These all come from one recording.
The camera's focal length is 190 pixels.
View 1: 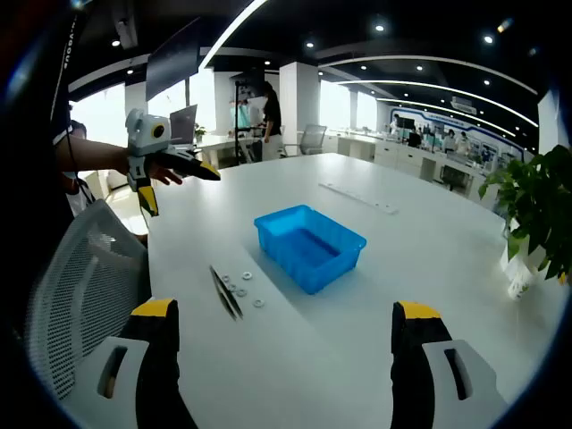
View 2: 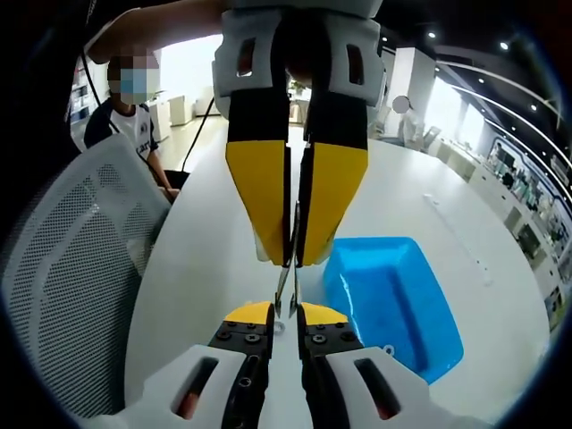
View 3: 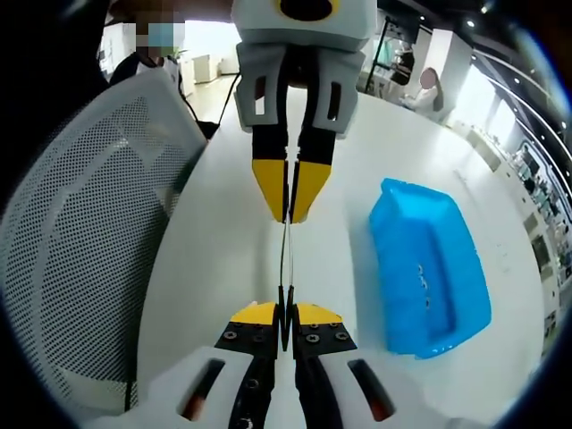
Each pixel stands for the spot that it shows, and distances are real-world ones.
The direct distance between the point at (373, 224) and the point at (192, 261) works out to 19 cm.
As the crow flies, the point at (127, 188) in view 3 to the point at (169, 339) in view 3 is 16 cm.
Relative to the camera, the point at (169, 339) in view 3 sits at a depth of 11 cm.
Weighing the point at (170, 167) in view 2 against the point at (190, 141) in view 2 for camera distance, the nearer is the point at (170, 167) in view 2.
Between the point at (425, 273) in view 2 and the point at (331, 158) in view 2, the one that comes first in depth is the point at (331, 158) in view 2.
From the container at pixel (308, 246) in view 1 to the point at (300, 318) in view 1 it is 16 cm.
